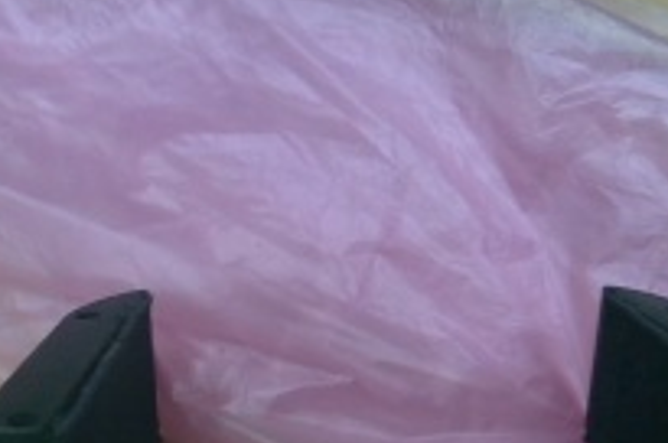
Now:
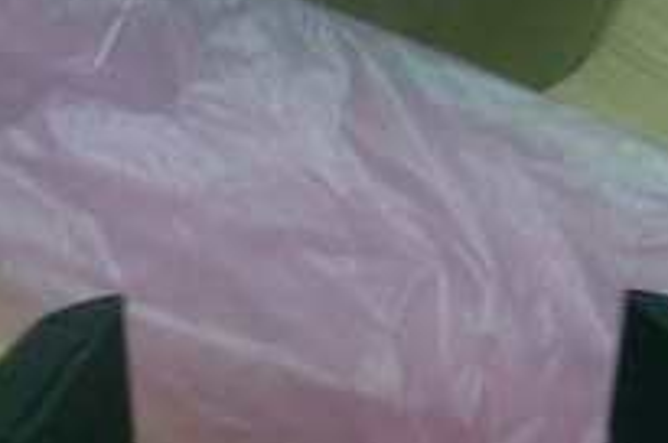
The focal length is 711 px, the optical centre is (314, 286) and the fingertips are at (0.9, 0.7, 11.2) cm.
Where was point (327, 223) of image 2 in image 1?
[212, 100]
